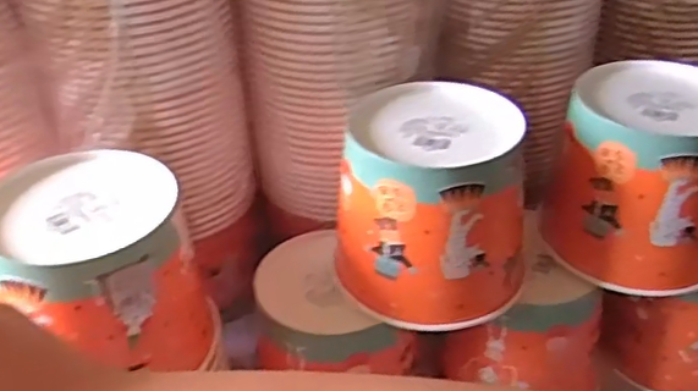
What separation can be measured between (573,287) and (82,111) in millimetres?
418

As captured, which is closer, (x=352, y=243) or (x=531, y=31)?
(x=352, y=243)

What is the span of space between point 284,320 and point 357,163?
14.6 centimetres

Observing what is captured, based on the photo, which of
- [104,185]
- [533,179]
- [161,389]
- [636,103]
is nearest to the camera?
[161,389]

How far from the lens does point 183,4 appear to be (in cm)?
55.6

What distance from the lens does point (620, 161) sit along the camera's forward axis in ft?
1.743

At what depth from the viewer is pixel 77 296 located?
1.498 ft

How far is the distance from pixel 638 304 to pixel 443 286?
0.217m

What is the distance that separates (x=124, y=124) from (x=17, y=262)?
0.493 feet

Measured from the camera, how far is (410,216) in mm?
503

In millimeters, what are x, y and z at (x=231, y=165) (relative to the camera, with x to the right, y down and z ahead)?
(-105, -27, 649)

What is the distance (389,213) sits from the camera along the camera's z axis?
508mm

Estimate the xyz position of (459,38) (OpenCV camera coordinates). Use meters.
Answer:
(0.096, -0.137, 0.630)

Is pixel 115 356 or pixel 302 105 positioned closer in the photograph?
pixel 115 356

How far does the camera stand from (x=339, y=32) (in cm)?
57.2

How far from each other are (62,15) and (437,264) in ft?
1.059

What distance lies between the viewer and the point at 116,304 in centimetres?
46.8

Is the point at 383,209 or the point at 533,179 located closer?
the point at 383,209

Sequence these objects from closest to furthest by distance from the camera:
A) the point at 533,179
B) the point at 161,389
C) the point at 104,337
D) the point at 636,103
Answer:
the point at 161,389 < the point at 104,337 < the point at 636,103 < the point at 533,179

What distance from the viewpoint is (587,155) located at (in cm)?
56.2

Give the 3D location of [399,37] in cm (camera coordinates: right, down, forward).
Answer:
(4.0, -12.7, 58.1)

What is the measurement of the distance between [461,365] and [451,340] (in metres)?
0.024

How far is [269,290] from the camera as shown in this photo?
594mm
